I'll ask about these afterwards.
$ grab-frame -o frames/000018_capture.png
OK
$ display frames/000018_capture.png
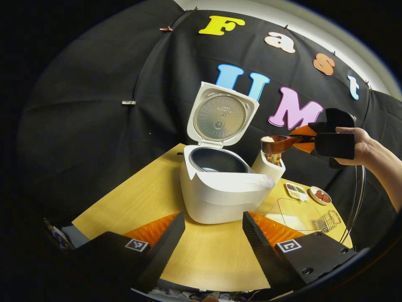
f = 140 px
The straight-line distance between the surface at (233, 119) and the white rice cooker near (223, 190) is 34.0 cm.
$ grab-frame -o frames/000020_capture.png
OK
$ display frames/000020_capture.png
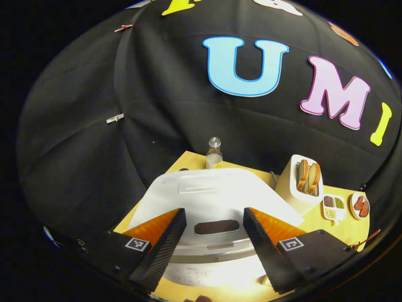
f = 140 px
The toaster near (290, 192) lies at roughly 29.6 cm from the camera.
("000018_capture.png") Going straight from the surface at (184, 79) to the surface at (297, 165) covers 104.2 cm.
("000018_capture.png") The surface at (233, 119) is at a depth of 49.3 cm.
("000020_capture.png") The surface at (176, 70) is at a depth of 48.1 cm.
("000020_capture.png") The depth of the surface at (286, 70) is 33.2 cm.
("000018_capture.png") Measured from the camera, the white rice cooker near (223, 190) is 26.1 cm away.
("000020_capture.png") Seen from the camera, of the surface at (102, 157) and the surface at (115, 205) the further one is the surface at (115, 205).
